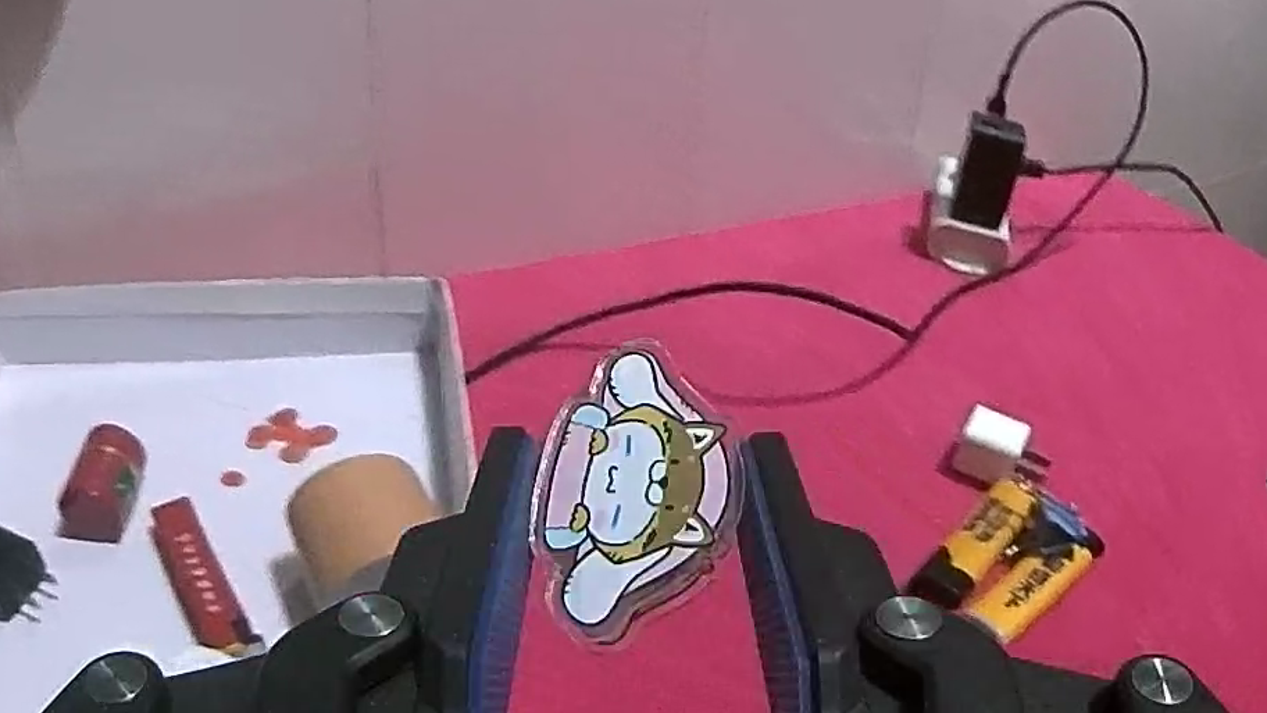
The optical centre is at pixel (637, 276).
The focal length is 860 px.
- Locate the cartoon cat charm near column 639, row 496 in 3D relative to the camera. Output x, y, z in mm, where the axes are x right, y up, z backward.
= (1, -31, -109)
